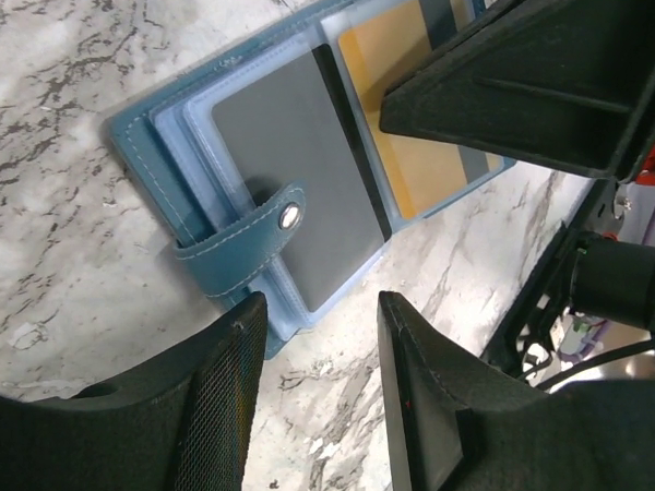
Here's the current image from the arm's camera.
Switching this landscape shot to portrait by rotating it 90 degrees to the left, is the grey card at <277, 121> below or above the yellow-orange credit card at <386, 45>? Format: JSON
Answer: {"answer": "below"}
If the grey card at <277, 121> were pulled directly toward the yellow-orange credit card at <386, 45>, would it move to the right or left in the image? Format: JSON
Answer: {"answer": "right"}
